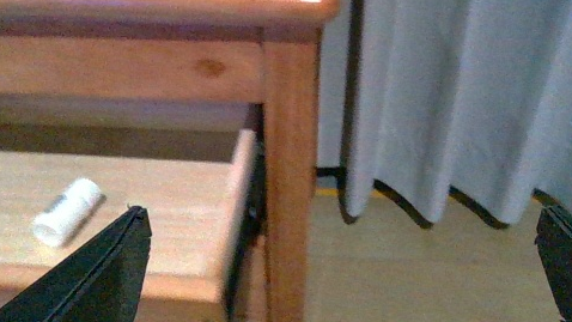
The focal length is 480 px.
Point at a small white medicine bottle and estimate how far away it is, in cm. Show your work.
Pixel: (68, 211)
Opposite edges: (55, 200), (82, 226)
Apparent size = √((82 − 55)² + (226 − 200)²) = 37 px
Physical size ≈ 3.0 cm
Depth = focal length × physical size / apparent size = 480 × 3.0 / 37 = 38.9 cm
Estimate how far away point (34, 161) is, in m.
0.47
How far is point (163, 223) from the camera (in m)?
0.41
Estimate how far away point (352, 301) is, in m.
0.72
